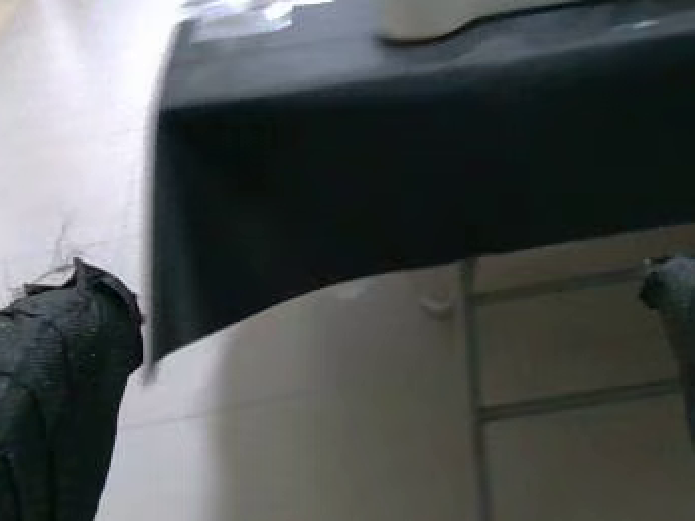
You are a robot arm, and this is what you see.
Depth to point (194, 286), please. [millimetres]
roughly 402 mm
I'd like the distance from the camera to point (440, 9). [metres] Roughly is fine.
roughly 0.41 m
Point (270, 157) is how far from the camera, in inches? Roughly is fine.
roughly 16 in
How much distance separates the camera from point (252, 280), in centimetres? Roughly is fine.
roughly 42 cm
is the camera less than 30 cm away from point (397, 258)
no
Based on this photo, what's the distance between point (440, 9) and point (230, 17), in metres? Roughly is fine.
roughly 0.16 m
